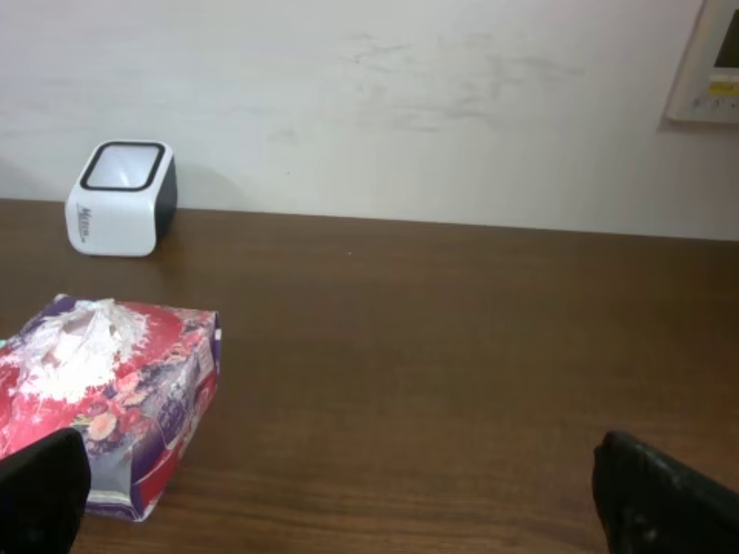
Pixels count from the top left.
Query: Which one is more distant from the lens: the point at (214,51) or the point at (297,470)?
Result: point at (214,51)
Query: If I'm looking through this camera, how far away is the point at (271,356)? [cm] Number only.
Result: 38.3
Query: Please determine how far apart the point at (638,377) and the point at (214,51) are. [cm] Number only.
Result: 51.3
